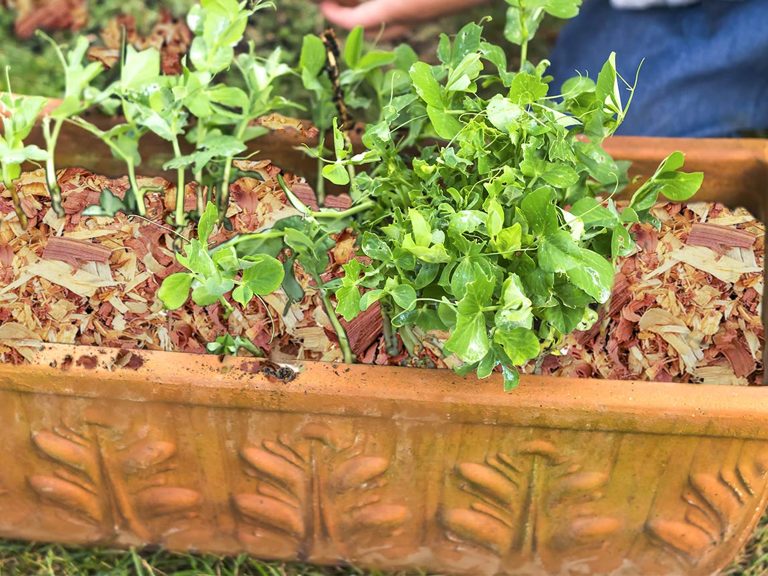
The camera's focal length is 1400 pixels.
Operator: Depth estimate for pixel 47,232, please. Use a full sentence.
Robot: In this image, the depth of pixel 47,232 is roughly 0.781 m.
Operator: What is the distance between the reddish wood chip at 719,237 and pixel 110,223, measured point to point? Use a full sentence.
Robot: The reddish wood chip at 719,237 and pixel 110,223 sit about 0.337 m from each other.
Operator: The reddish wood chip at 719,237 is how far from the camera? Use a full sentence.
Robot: From the look of it, the reddish wood chip at 719,237 is 0.766 m from the camera.
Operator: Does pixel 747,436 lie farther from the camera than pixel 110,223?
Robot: No.
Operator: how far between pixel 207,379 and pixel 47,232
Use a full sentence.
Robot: The estimated distance from pixel 47,232 to pixel 207,379 is 0.149 m.
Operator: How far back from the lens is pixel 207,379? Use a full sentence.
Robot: Looking through the camera, pixel 207,379 is about 0.692 m away.
